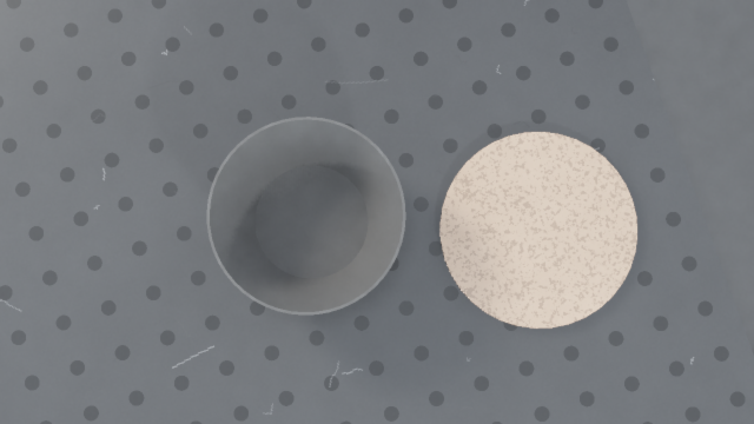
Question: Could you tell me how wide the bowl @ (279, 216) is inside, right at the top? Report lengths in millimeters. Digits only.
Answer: 94

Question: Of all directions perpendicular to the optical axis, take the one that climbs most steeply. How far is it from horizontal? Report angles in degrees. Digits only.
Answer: 5

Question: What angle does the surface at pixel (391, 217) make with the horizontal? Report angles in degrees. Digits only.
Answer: 67

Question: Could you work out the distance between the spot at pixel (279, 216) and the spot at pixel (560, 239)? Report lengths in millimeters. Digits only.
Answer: 146

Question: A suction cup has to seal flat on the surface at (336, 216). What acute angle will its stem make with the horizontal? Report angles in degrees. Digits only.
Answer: 90

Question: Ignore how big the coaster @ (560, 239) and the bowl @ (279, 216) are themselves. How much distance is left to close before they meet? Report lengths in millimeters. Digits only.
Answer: 32

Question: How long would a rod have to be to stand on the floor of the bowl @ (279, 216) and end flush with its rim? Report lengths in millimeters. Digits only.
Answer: 40

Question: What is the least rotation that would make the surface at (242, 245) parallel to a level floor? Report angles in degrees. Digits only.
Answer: 64

